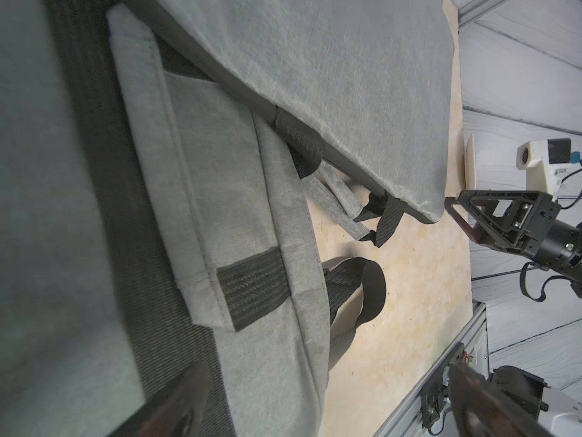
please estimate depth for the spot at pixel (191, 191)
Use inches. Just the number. 5.0
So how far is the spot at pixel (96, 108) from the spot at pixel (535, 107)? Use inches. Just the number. 31.1
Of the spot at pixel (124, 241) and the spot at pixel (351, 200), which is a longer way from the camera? spot at pixel (351, 200)
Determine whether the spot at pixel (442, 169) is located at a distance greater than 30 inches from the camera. No.
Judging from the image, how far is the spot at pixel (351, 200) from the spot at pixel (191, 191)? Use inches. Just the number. 6.0
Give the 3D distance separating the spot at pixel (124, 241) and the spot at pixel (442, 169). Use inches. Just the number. 13.4
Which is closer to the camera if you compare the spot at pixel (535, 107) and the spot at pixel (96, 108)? spot at pixel (96, 108)
